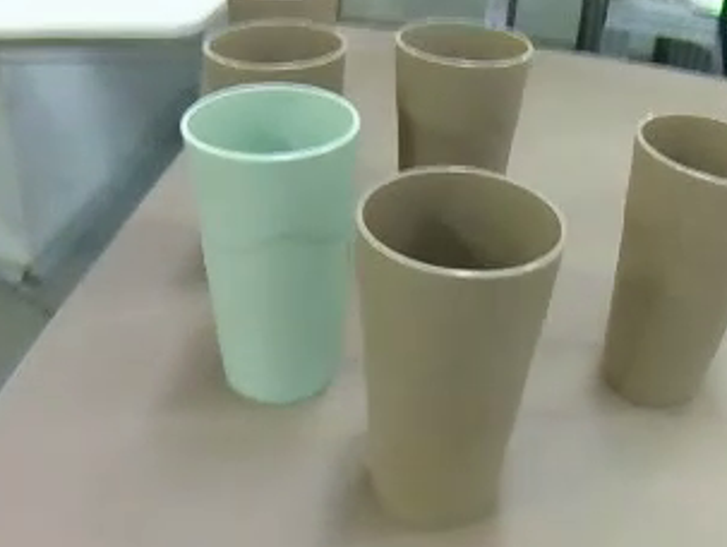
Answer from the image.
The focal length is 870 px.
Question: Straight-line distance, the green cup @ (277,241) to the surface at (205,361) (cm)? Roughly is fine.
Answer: 13 centimeters

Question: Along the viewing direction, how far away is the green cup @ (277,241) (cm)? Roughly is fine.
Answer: 42 centimeters

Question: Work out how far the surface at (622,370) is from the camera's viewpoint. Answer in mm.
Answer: 500 millimeters

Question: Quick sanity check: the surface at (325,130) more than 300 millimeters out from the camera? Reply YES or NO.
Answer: YES

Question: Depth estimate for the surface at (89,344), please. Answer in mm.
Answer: 539 millimeters

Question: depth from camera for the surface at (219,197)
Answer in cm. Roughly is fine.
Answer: 42 centimeters

